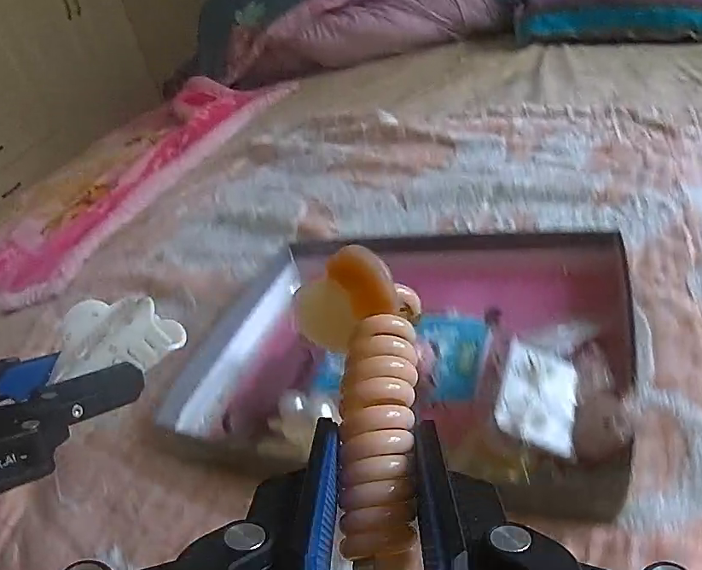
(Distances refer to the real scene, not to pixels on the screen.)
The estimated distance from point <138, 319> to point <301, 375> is 18.9 centimetres.
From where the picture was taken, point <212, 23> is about 139.3 centimetres away.
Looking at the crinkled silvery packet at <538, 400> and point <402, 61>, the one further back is point <402, 61>.
